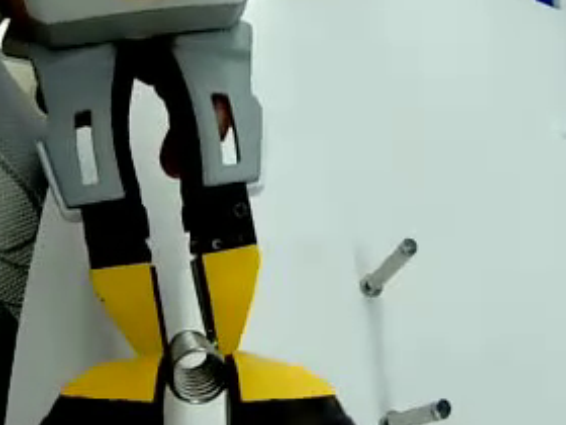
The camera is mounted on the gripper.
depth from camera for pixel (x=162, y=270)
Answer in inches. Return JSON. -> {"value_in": 10.4}
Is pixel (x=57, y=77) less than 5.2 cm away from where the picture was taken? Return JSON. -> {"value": false}
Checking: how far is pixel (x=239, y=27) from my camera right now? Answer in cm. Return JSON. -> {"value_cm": 15.2}
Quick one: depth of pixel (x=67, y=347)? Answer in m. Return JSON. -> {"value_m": 0.220}
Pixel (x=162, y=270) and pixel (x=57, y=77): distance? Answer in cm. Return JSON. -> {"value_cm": 16.0}
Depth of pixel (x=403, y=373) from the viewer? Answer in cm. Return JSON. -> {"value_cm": 26.3}
